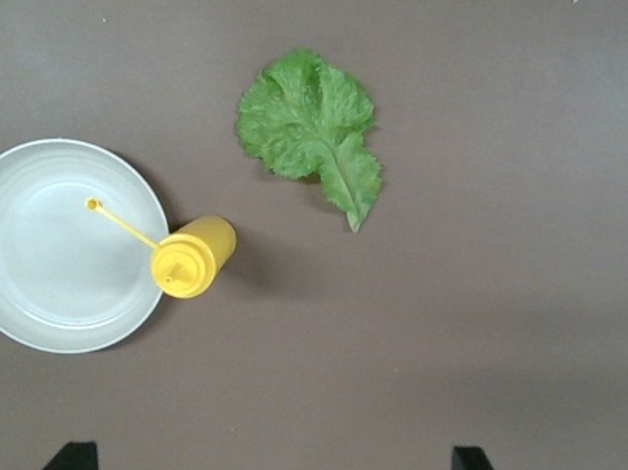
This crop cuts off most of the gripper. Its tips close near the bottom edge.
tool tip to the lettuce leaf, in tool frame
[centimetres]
Right 0.3 cm, up 13.0 cm, forward 40.2 cm
